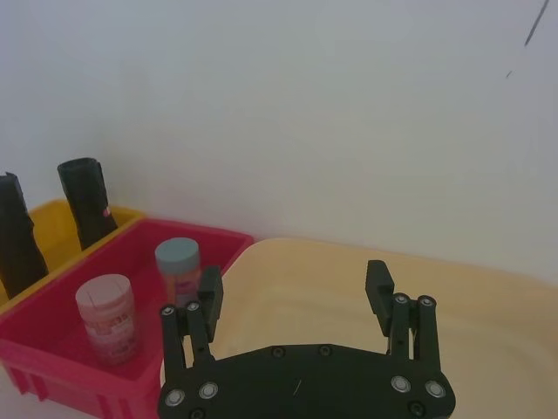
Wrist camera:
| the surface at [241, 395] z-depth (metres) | 0.103 |
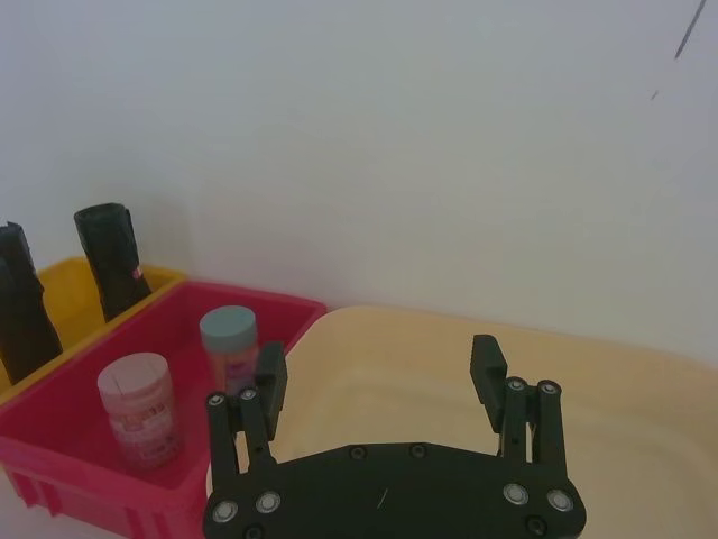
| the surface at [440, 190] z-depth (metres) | 0.378 |
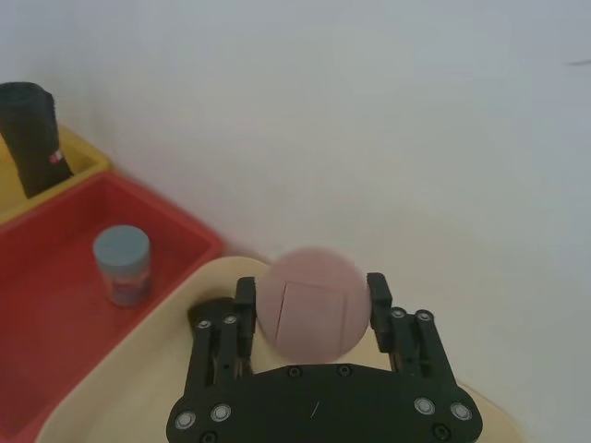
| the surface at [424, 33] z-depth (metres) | 0.199 |
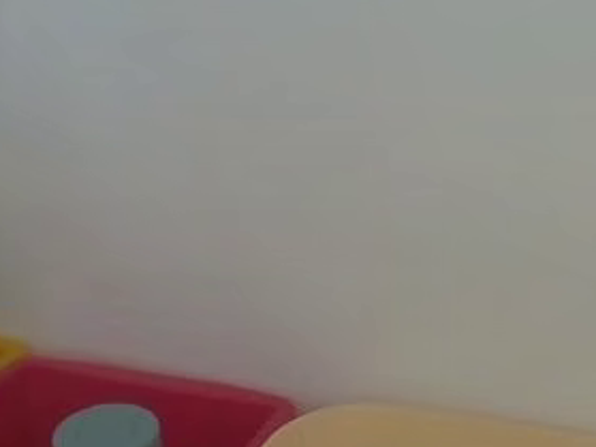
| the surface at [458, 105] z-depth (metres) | 0.376 |
